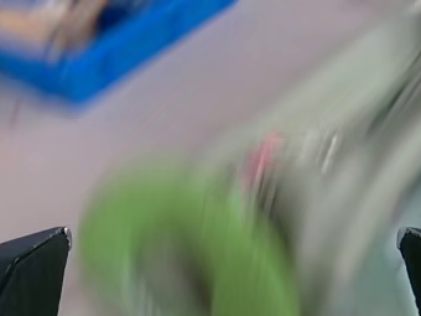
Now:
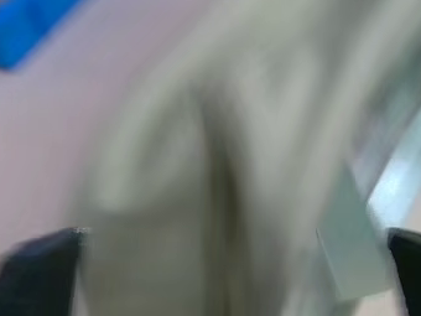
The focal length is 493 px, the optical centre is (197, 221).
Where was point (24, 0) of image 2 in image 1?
[99, 54]
